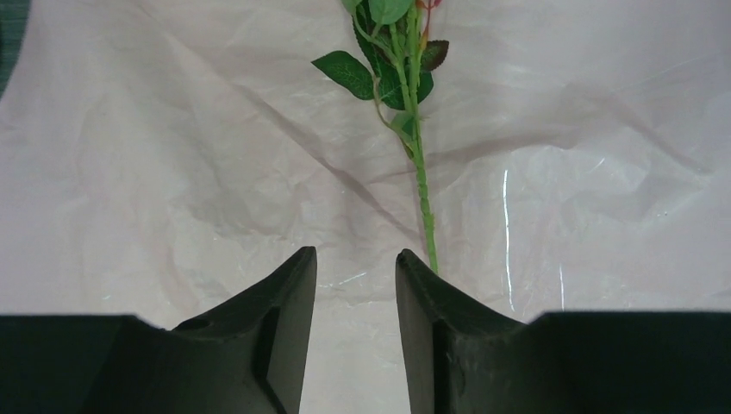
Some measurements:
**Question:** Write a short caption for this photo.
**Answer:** Leafy stem on a wrinkled sheet

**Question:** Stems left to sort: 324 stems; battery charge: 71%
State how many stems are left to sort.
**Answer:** There are 324 stems left to sort.

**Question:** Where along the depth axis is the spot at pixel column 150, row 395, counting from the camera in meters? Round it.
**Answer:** Roughly 0.04 metres.

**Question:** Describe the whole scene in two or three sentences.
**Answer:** A green stem with dark green leaves lies on a pale, wrinkled sheet, with its upper end running out of the top of the view. Two black gripper fingers reach in from the bottom, spread apart. A small dark green area shows in the top left corner.

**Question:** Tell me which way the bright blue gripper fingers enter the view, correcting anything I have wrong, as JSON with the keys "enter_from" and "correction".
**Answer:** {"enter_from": "bottom", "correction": "The gripper fingers are black, not bright blue."}

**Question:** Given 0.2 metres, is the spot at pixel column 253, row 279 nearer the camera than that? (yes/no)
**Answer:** No.

